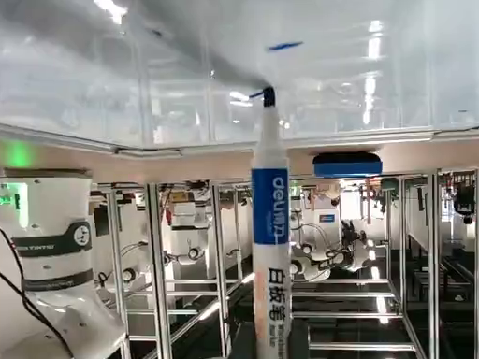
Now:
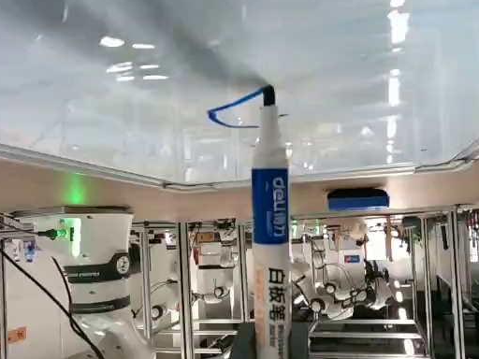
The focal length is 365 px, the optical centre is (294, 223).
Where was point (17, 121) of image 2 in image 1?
out of view
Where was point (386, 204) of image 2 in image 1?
[379, 170]
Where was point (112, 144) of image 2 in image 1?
[10, 92]
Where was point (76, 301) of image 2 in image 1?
[29, 277]
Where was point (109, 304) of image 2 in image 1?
[68, 279]
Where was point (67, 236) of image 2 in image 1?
[12, 203]
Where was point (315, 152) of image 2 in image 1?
[320, 112]
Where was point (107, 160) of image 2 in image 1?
[16, 117]
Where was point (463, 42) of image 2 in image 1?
out of view
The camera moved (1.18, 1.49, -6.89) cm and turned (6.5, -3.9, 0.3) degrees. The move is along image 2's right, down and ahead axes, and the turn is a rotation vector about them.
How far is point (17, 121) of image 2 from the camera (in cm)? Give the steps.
Match in image 1: out of view, so can't triangulate
Estimated depth ~ 15.6 cm
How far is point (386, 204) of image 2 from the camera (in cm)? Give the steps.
Match in image 1: (379, 170)
Lens distortion: small
With the camera's turn undone = (379, 170) rotated by (-6.5, 3.9, -0.3) degrees = (404, 211)
Parallax in x = 404 - 386 = 18 px
Pixels from centre = 404 - 294 = 110 px
Depth = (focal length * move right - pixels from centre * move ahead) / parallax = (365 * 1.18 - 110 * (-6.89)) / 18 = (430.7 - (-757.9)) / 18 = 1188.6 / 18 = 66.0 cm
